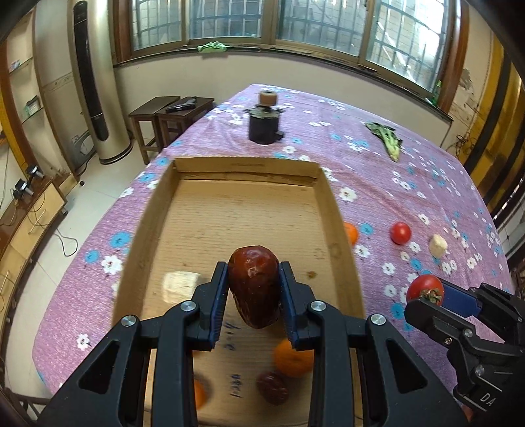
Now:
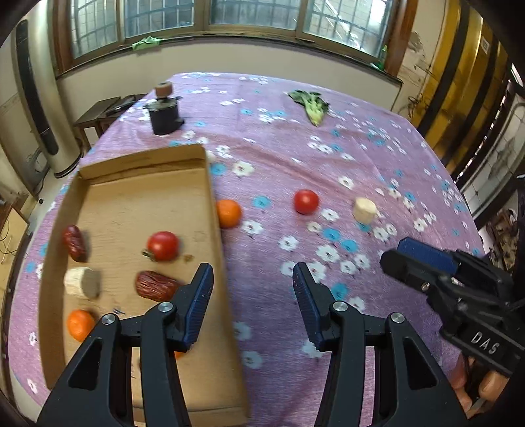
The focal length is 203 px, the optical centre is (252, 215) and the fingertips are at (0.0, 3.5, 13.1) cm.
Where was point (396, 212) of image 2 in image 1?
[457, 250]
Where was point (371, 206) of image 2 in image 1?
[443, 243]
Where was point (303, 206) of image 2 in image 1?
[400, 237]
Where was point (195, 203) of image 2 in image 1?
[310, 220]
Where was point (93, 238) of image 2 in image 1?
[193, 239]
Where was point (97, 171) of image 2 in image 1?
[198, 166]
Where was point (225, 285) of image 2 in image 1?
[360, 302]
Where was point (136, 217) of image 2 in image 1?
[248, 225]
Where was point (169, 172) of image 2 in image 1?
[279, 184]
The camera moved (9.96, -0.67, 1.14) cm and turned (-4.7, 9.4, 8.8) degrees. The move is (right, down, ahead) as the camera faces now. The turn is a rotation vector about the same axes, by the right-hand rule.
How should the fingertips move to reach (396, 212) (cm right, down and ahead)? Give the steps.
In image 1: (457, 250)
Lens distortion: too large to triangulate
Estimated depth ≈ 26.2 cm
Right of the camera ≈ 22.9 cm
Down from the camera ≈ -0.5 cm
From the fingertips = (right, down, depth) - fingertips = (22.9, -0.5, 26.2) - (0.0, 3.5, 13.1) = (22.9, -4.0, 13.1) cm
Would closing now pinch that exact spot? no
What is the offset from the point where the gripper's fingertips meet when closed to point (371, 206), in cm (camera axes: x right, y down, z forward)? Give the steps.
In image 1: (443, 243)
Lens distortion: too large to triangulate
Estimated depth ≈ 23.8 cm
Right of the camera ≈ 15.9 cm
Down from the camera ≈ -1.3 cm
From the fingertips = (right, down, depth) - fingertips = (15.9, -1.3, 23.8) - (0.0, 3.5, 13.1) = (15.9, -4.8, 10.7) cm
Would closing now pinch that exact spot? no
